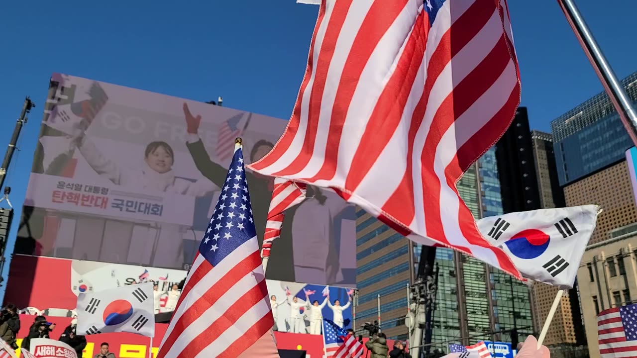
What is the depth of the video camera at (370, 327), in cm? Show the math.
Edges: (363, 329), (378, 321)
True size ≈ 32.0 cm
Size in pixels = √((378 − 363)² + (329 − 321)²) = 17 px
Focal length ≈ 580 px
Depth = focal length × true size / size in pixels = 580 × 32.0 / 17 = 1091.8 cm
